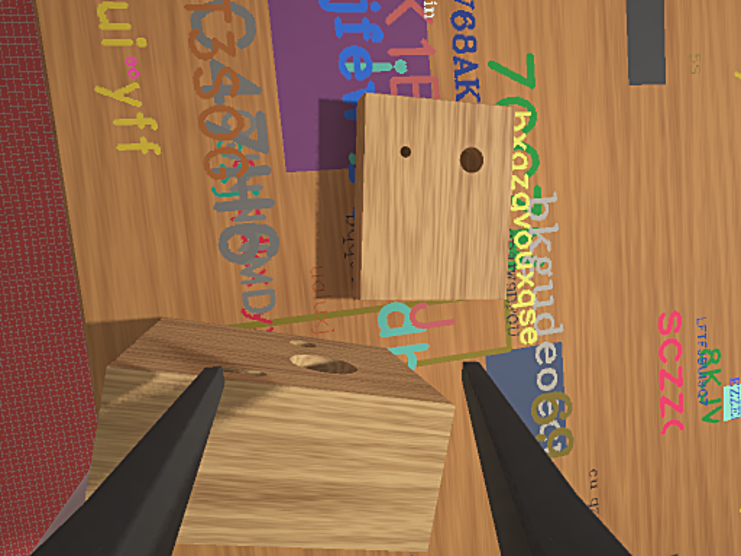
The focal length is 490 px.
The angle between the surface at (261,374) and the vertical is 0 degrees.
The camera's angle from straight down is 14 degrees.
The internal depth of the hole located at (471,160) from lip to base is 0.01 meters.
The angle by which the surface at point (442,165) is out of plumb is 90 degrees.
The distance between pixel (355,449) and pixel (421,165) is 0.14 meters.
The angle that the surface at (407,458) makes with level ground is 0 degrees.
